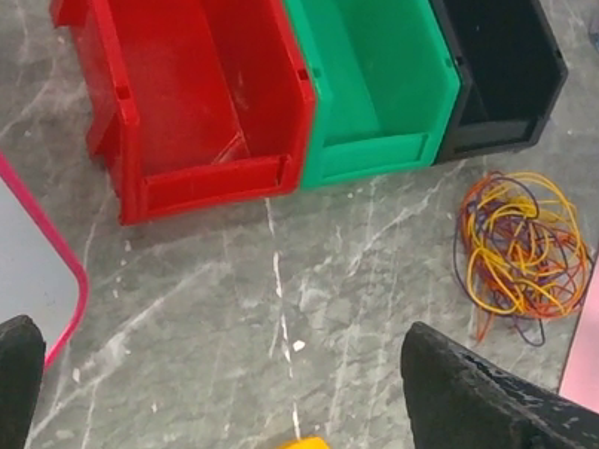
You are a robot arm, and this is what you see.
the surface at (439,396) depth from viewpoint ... 4.7 in
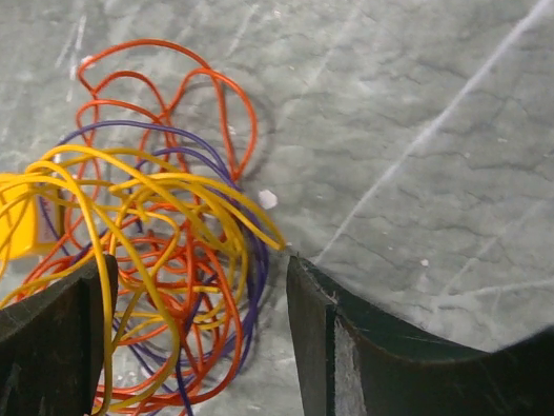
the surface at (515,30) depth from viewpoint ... 5.1 in
